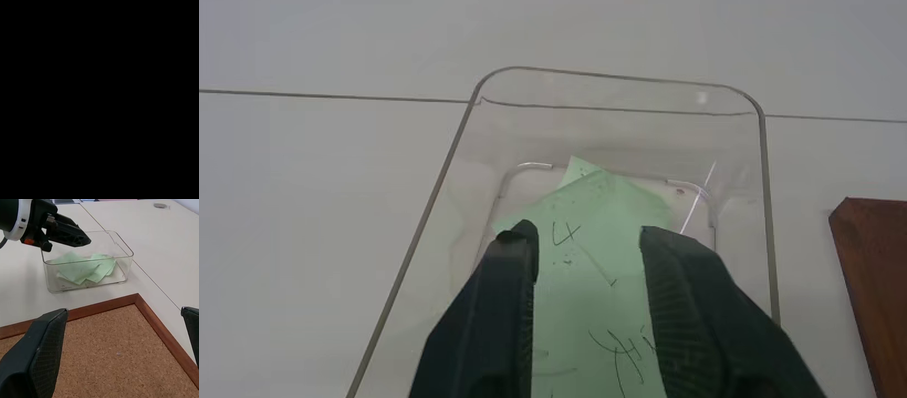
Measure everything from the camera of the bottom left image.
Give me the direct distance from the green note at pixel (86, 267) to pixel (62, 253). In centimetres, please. approx. 7.7 centimetres
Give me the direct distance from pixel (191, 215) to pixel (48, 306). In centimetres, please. approx. 63.8 centimetres
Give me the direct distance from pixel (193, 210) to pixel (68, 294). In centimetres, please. approx. 65.9 centimetres
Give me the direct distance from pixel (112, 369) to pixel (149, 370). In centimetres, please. approx. 4.2 centimetres
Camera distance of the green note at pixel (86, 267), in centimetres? approx. 33.0 centimetres
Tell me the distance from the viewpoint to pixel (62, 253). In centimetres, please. approx. 37.6 centimetres
